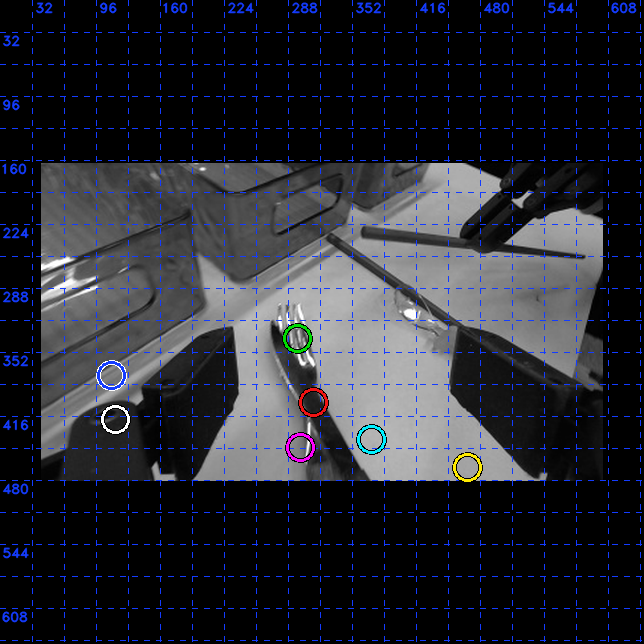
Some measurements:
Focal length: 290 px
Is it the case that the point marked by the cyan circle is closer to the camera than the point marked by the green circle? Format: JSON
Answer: {"value": true}
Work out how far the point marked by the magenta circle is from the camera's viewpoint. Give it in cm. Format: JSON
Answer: {"value_cm": 16.2}
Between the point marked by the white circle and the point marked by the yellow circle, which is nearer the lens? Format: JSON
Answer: {"value": "point marked by the white circle"}
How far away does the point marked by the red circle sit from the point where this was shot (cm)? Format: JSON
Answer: {"value_cm": 16.9}
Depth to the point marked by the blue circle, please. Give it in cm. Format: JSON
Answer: {"value_cm": 16.9}
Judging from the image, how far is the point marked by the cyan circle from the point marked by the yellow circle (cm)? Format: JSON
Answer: {"value_cm": 5.9}
